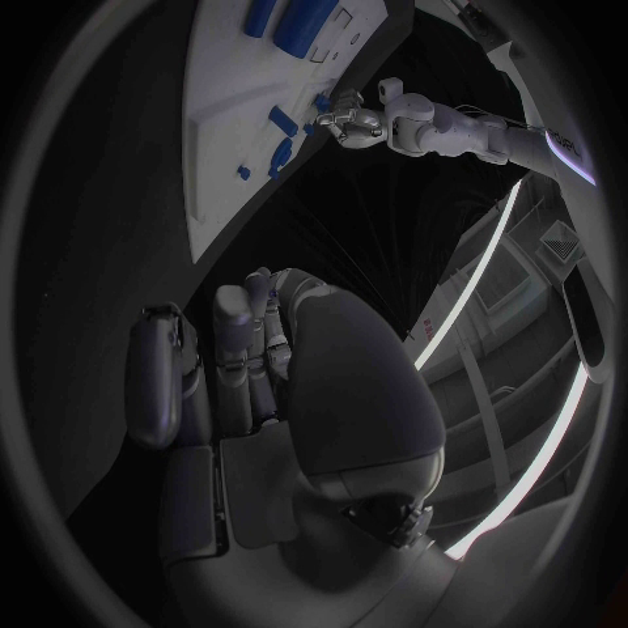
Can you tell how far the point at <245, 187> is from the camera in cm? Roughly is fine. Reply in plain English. The point at <245, 187> is at a depth of 28cm.
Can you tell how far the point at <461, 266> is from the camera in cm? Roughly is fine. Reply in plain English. The point at <461, 266> is at a depth of 189cm.
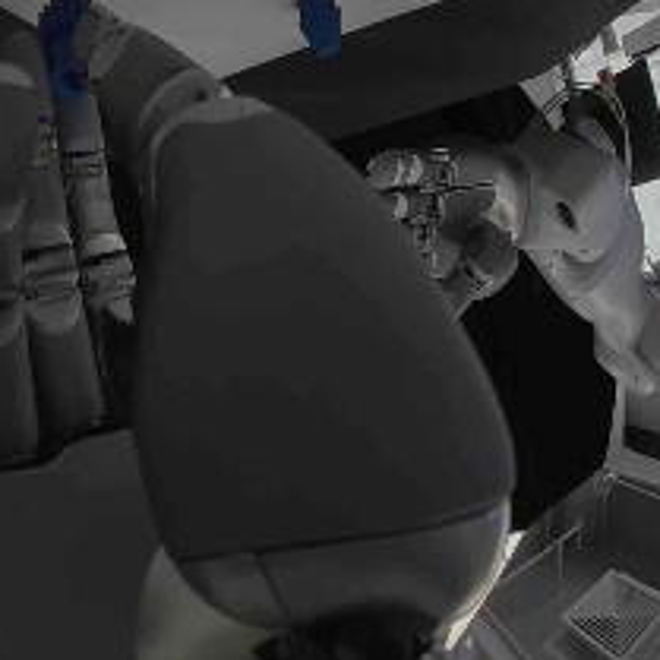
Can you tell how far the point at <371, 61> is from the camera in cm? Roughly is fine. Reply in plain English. The point at <371, 61> is at a depth of 31cm.
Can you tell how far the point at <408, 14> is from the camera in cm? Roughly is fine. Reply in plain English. The point at <408, 14> is at a depth of 24cm.
